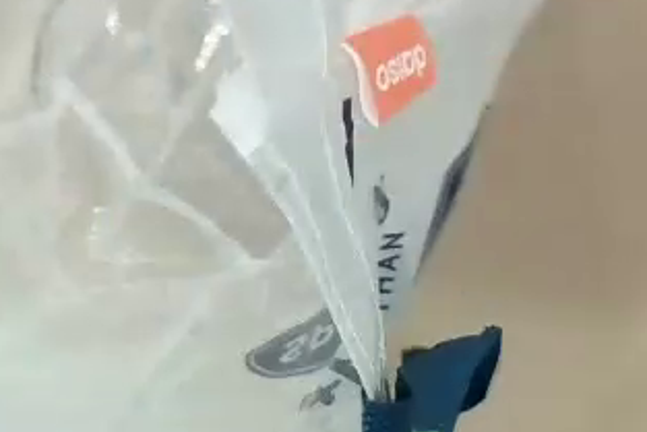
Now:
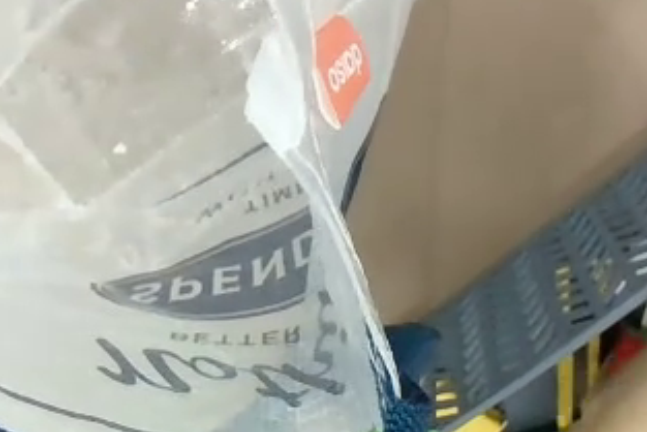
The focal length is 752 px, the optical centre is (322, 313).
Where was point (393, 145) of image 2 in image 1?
[577, 192]
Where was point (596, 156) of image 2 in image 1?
out of view
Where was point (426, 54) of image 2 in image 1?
[590, 98]
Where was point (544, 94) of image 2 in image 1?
out of view
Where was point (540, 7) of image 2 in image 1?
out of view
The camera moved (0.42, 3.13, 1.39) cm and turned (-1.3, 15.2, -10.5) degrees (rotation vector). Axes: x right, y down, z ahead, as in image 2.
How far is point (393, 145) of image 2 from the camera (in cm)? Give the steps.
Same point in image 1: (577, 192)
Lens distortion: too large to triangulate
Estimated depth ≈ 38.1 cm
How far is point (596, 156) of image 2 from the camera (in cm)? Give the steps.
Same point in image 1: out of view, so can't triangulate
Estimated depth ≈ 37.3 cm
